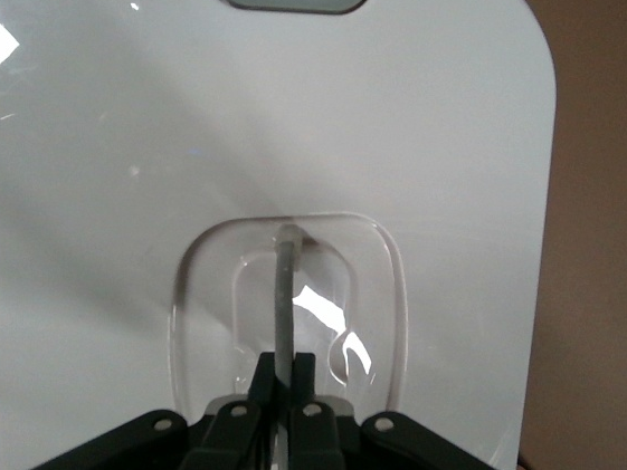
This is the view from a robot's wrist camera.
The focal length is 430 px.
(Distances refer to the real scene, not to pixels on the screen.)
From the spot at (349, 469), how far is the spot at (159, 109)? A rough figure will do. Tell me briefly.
It's about 13 centimetres.
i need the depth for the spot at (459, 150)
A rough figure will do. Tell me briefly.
I'd say 17 centimetres.
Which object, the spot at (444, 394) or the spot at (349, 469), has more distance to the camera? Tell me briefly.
The spot at (444, 394) is farther.
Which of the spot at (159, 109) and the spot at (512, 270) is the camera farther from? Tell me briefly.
Probably the spot at (512, 270).
